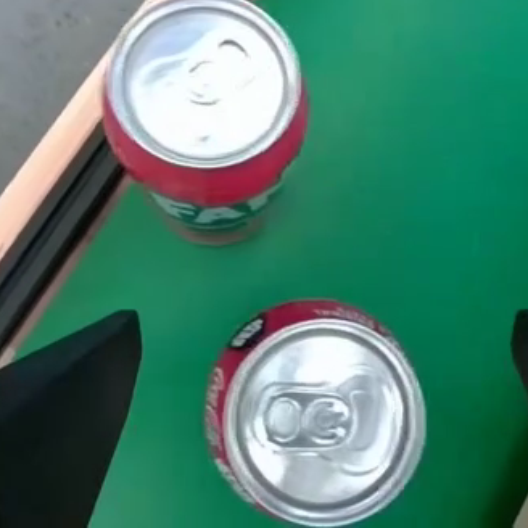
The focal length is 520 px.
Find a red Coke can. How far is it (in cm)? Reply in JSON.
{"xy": [314, 416], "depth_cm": 13.4}
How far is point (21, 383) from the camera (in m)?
0.072
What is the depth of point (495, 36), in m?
0.295
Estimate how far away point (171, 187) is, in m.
0.157
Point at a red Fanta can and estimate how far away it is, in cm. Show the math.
Location: (203, 118)
Opposite edges: (128, 25), (281, 178)
Size in the image = sqrt((281 - 128)**2 + (178 - 25)**2) = 216 px
Real size ~ 6.3 cm
Depth = focal length * real size / size in the image = 520 * 6.3 / 216 = 15.2 cm
